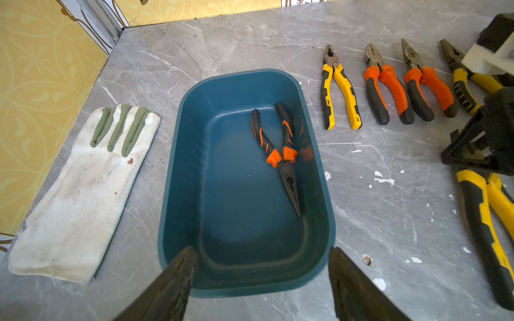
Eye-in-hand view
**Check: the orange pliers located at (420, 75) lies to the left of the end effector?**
Nope

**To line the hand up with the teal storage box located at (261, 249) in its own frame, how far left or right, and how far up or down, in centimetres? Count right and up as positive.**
0.3, -10.0

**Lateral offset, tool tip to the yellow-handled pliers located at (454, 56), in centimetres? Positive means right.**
32.8

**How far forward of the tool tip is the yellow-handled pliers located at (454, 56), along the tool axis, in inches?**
10.8

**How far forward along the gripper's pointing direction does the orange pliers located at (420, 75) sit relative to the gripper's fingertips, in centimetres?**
23.9

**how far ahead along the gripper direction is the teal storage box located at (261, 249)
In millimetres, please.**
79

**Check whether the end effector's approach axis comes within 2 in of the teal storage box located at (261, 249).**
Nope

